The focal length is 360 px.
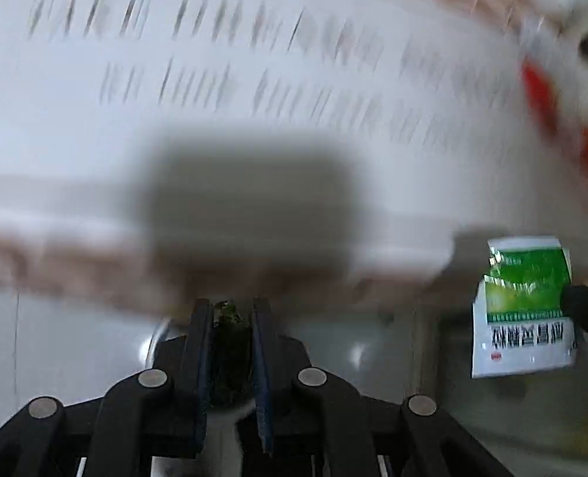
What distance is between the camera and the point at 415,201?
0.229 metres

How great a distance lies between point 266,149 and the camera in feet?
0.676

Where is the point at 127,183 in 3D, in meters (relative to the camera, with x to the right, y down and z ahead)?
(-0.091, -0.030, 0.180)

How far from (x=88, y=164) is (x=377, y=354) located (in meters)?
1.020

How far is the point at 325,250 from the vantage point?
0.207 metres

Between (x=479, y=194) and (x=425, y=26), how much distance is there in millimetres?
162

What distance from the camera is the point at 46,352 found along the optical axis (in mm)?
767

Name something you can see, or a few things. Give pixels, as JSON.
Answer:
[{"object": "small dark green scrap", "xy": [231, 333]}]

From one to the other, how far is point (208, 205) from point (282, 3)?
0.572 feet

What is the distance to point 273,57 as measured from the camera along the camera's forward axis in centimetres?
22.1

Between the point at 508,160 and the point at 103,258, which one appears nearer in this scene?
the point at 103,258

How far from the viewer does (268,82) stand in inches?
8.49

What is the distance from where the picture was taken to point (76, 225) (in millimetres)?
170

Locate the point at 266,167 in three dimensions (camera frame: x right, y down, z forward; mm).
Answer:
(-15, -41, 204)

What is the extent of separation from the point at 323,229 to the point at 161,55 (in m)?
0.153

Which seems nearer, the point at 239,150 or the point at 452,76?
the point at 239,150

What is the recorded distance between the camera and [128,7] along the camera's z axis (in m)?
0.201

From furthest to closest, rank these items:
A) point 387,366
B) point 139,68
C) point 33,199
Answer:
point 387,366, point 139,68, point 33,199
